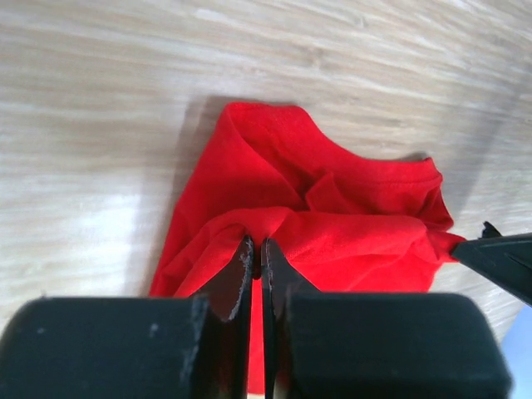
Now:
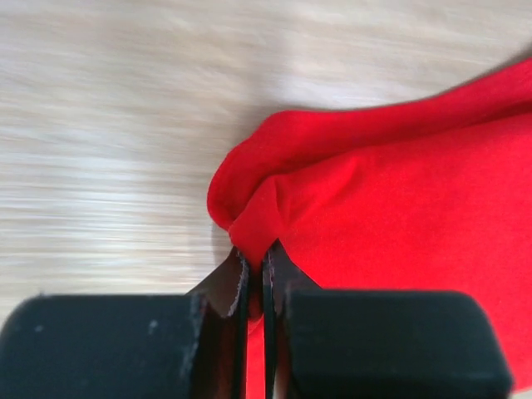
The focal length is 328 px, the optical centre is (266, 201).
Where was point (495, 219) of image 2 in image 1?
hidden
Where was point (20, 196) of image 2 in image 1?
out of view
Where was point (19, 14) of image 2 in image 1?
out of view
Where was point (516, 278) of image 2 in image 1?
hidden
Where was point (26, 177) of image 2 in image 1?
out of view
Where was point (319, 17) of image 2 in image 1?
[75, 115]
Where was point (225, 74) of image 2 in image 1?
out of view
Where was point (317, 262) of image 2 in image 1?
hidden
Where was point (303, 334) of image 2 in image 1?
on the gripper
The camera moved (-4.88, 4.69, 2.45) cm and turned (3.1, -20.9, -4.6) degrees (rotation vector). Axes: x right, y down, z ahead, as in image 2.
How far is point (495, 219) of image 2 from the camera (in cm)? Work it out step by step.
Same point in image 1: hidden, so can't triangulate
Estimated depth: about 18.8 cm
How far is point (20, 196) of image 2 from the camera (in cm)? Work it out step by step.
Same point in image 1: out of view, so can't triangulate
Estimated depth: about 15.8 cm
